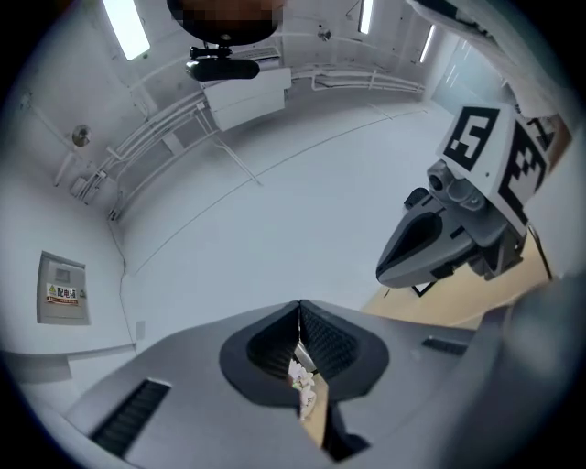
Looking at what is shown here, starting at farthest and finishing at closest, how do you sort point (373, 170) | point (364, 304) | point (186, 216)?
point (373, 170), point (186, 216), point (364, 304)

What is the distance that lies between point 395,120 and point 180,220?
3292 mm

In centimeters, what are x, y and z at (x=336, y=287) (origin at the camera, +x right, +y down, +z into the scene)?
(27.5, 35.6, 86.2)

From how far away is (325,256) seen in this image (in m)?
0.929

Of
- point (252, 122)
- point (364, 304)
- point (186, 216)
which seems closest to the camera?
point (364, 304)

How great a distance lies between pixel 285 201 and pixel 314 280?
2.086 feet

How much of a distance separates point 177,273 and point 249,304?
65.5 cm

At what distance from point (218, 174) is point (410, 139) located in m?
2.599

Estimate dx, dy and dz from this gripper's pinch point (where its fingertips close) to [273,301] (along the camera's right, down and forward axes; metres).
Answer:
(-0.147, 0.388, 0.724)

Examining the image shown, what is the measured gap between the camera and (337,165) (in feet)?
3.955

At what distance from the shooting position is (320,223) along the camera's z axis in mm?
1008

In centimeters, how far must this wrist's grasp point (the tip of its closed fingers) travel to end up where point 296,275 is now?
81.2

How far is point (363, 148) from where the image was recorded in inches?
51.32

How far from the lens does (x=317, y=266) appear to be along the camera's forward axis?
90.9 cm

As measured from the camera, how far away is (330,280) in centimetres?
87.6

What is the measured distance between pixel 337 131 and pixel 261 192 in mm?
1222

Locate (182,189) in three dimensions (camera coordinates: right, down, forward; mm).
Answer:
(-1137, -451, 1142)

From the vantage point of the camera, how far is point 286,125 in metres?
1.441

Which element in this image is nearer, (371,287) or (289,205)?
(371,287)

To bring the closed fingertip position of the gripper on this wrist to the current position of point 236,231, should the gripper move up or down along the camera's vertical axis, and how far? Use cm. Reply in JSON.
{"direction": "up", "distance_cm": 7.0}

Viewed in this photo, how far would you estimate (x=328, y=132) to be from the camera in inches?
54.63

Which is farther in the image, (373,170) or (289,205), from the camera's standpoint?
(373,170)

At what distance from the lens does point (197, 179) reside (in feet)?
3.852

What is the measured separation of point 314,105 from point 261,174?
1.596 metres

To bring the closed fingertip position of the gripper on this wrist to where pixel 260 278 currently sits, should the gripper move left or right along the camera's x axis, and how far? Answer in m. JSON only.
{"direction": "left", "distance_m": 0.238}

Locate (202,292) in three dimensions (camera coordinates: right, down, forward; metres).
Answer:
(-0.661, 0.425, 0.842)
